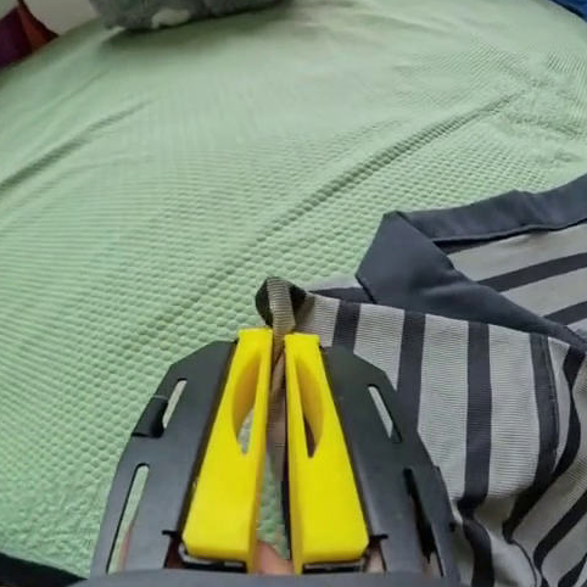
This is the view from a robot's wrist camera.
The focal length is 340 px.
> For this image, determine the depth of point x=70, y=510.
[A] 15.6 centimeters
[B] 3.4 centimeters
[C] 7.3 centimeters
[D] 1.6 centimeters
[A] 15.6 centimeters
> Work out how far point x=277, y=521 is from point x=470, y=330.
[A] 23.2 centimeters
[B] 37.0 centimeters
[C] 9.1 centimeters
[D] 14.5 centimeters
[D] 14.5 centimeters
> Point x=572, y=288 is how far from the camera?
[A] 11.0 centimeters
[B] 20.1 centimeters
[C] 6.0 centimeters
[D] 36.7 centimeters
[B] 20.1 centimeters
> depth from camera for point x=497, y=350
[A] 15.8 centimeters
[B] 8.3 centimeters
[A] 15.8 centimeters
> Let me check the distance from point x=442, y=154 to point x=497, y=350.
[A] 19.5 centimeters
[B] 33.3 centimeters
[A] 19.5 centimeters
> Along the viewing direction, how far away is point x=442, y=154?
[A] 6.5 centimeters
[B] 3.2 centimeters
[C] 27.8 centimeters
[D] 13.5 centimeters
[C] 27.8 centimeters
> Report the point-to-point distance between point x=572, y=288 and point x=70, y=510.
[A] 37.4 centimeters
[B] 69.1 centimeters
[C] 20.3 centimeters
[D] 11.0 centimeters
[A] 37.4 centimeters
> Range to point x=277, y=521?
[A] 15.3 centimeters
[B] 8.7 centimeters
[A] 15.3 centimeters
